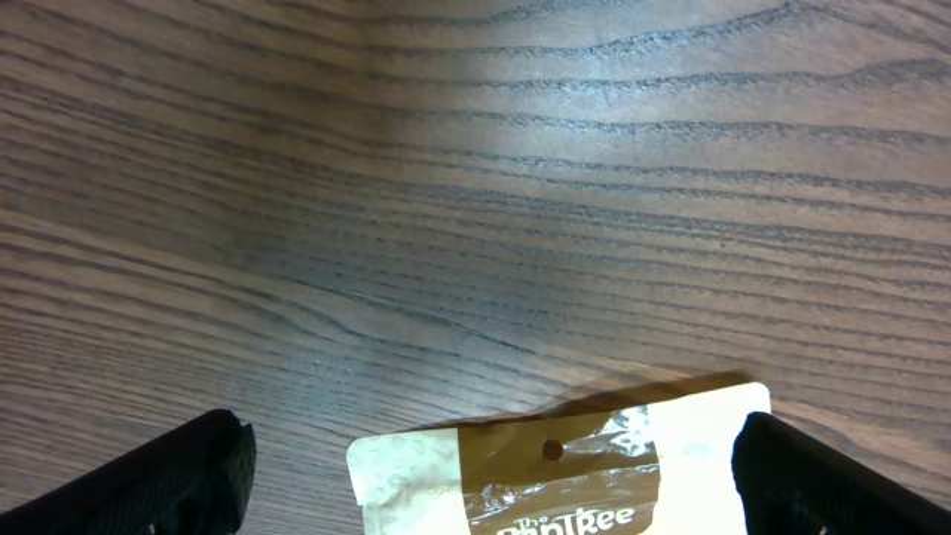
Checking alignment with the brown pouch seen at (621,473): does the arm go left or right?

Right.

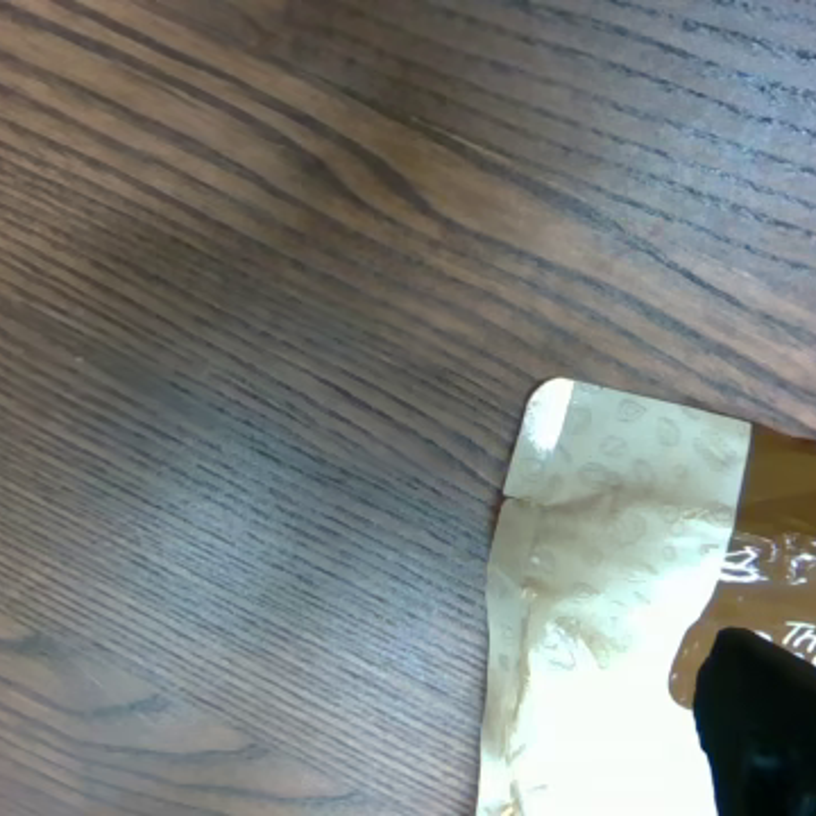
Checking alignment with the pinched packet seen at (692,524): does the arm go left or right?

Right.

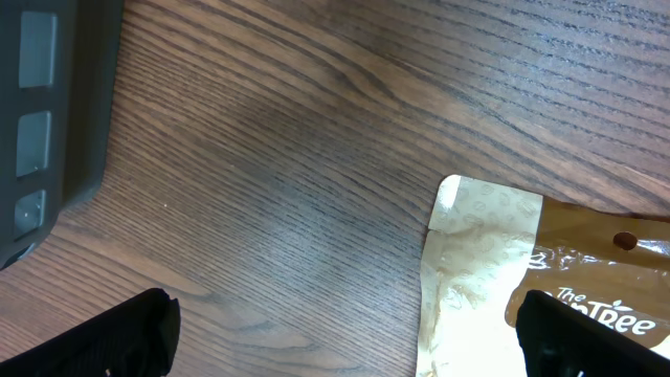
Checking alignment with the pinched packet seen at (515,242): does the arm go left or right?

Right.

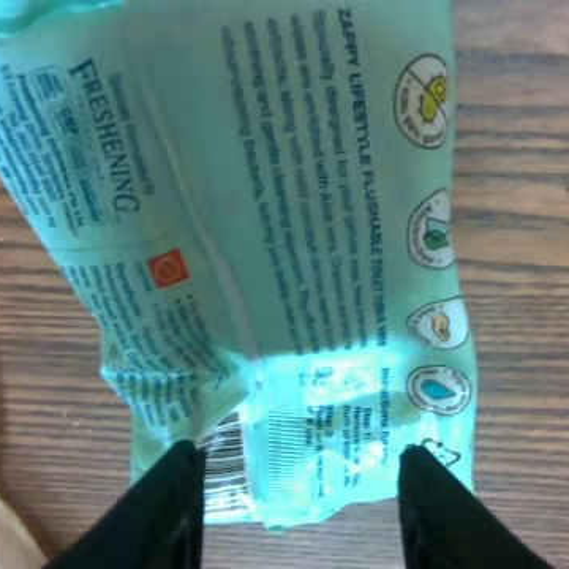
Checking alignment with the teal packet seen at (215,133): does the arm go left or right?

Left.

